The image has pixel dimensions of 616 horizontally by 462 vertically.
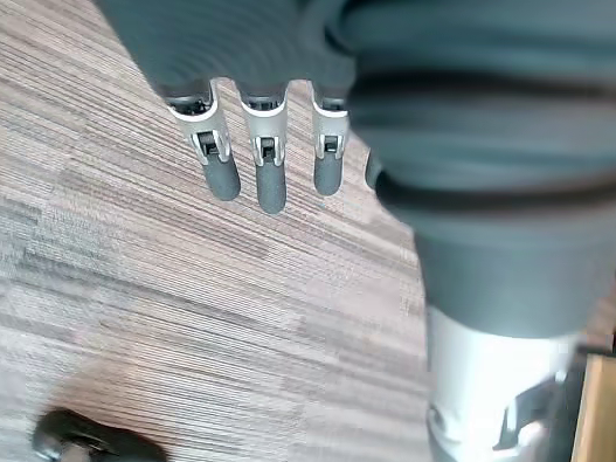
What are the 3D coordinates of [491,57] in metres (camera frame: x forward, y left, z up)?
(0.050, -0.024, 0.023)

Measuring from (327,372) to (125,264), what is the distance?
0.377m

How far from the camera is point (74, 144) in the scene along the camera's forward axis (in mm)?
461

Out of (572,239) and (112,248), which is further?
(112,248)

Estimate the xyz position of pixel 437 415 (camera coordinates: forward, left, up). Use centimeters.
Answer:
(11.1, -4.1, -5.9)

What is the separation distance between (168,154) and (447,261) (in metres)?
0.508

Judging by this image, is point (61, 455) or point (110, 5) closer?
point (110, 5)

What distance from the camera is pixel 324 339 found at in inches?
24.18

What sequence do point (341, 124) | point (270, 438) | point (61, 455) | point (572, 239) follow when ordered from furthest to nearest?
point (270, 438) → point (61, 455) → point (341, 124) → point (572, 239)

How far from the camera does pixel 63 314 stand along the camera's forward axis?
0.449 metres

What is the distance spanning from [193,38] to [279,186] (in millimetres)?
97

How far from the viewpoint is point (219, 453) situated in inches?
20.91

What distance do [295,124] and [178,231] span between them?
0.264 m

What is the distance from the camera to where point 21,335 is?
16.89 inches

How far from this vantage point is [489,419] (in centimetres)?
9.9

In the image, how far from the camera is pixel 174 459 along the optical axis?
1.646 feet

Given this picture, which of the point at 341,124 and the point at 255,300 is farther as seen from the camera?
the point at 255,300

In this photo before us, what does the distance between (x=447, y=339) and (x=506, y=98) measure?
0.172 feet

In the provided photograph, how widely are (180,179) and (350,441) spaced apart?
54.0 cm

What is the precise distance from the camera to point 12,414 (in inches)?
16.51

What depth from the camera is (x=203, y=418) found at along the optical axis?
52.3cm

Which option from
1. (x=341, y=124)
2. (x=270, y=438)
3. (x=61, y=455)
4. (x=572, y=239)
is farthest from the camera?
(x=270, y=438)

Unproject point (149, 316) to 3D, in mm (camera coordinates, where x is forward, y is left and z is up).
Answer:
(492, 228, -122)
